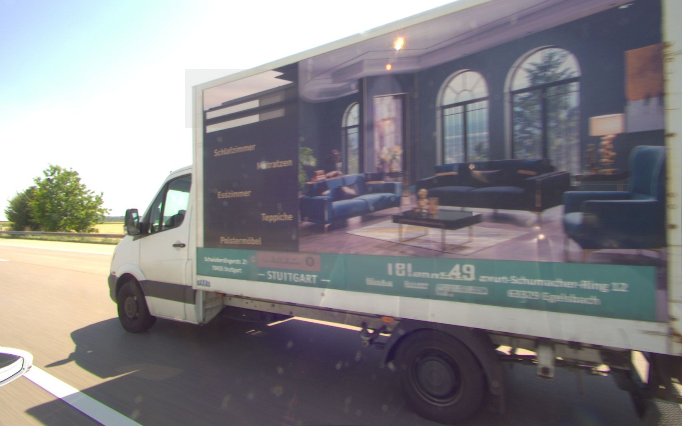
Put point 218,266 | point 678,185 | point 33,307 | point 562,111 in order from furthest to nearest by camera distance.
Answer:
point 33,307, point 218,266, point 562,111, point 678,185

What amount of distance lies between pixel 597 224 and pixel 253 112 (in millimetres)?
2920

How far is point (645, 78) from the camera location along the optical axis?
6.37 ft

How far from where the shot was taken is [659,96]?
1913 millimetres

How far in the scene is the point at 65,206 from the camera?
37.9 m

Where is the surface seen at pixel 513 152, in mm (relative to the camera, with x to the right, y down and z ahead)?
(1117, -417, 2260)

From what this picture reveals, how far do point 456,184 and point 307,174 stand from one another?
1295mm

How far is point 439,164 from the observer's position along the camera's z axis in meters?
2.49

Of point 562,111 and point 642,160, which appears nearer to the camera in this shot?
point 642,160

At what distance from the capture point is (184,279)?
421 centimetres

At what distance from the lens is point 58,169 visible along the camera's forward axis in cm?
3847

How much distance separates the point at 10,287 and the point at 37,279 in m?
1.21

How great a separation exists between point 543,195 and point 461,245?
1.91ft

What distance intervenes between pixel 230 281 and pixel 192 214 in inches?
41.0

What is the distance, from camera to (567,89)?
2.12m

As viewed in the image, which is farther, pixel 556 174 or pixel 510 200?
pixel 510 200

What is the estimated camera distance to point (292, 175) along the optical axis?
318 centimetres

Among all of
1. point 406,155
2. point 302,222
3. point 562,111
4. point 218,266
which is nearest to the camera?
point 562,111

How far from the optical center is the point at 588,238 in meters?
2.07

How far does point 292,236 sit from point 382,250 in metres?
0.91

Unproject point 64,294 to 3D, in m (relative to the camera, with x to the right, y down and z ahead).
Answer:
(-5.93, 1.54, 7.48)

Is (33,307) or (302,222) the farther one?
(33,307)

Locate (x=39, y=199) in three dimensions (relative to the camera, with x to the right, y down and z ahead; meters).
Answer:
(-36.46, -2.32, 42.12)
